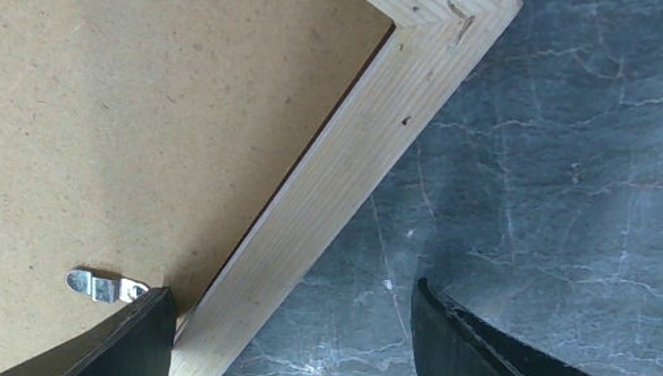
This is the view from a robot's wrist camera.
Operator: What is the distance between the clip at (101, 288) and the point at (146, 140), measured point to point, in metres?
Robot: approximately 0.046 m
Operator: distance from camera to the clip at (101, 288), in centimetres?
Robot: approximately 14.6 cm
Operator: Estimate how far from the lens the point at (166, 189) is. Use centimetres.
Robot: approximately 13.4 cm
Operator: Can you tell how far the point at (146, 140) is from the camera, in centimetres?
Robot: approximately 12.9 cm
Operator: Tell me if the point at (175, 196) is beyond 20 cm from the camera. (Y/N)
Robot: N
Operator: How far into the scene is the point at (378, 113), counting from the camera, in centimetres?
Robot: approximately 11.2 cm
